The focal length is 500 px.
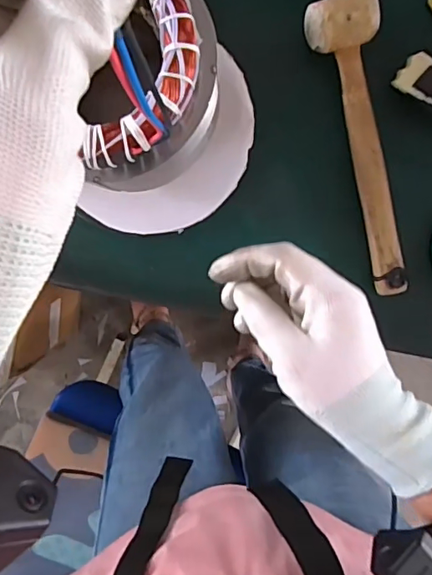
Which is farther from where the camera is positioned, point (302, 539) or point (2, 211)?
point (302, 539)

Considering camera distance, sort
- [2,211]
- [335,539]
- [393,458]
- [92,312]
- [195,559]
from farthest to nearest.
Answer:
[92,312] > [335,539] > [195,559] > [393,458] > [2,211]

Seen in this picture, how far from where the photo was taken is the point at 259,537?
408 millimetres

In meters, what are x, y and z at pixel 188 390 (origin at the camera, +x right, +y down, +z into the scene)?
(-0.042, 0.145, 0.714)

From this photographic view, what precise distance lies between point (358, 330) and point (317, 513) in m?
0.27

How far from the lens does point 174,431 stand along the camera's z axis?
648 millimetres

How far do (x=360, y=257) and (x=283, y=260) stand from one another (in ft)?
0.68

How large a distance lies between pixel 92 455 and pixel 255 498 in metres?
0.46

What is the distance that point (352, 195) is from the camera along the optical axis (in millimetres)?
487

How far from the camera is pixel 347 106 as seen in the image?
0.47 metres

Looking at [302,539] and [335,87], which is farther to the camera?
[335,87]

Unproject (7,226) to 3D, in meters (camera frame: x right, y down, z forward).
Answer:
(-0.048, -0.014, 0.111)

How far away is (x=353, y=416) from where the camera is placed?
30.0 cm

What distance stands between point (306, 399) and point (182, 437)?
1.228ft

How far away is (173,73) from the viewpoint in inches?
12.12

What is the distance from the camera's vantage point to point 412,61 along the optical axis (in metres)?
0.45

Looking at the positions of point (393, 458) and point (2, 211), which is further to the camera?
point (393, 458)

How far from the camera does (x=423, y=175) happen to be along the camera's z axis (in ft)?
1.61

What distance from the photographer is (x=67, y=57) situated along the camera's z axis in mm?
117

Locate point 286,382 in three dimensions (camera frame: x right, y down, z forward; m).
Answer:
(0.040, 0.056, 0.308)

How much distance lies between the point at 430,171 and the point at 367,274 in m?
0.11

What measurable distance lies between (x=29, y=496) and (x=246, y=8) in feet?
1.50

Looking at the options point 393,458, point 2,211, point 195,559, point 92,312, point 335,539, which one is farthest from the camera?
point 92,312
